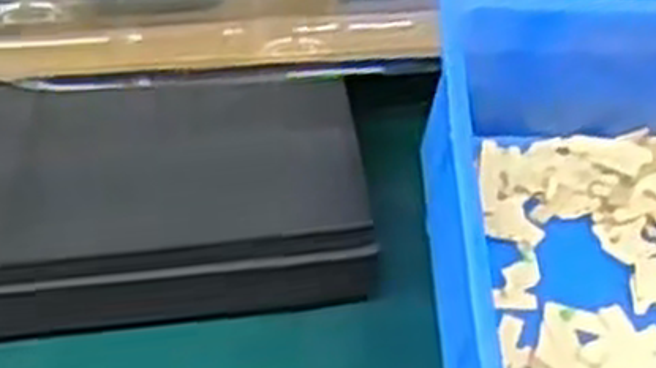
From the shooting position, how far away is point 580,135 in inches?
13.13

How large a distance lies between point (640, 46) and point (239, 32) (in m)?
0.109

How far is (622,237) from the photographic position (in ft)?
1.044

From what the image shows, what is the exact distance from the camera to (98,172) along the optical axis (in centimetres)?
28.7

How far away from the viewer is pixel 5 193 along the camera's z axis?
28.2cm

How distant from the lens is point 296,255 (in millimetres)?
288

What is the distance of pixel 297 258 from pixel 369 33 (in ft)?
0.191

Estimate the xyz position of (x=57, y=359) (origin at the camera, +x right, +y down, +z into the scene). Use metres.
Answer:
(-0.065, 0.042, 0.296)

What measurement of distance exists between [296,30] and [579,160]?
8.8 cm

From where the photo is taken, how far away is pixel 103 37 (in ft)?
0.953

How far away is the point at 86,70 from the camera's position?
295mm

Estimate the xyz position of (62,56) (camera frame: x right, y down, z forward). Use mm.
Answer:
(-64, -31, 292)

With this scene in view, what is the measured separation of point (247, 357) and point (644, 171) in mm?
116

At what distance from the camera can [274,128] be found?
29.6 centimetres

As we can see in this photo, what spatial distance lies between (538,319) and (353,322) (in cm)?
4.6

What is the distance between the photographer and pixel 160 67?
0.973 feet

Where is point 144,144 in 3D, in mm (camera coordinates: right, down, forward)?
(-44, -10, 291)
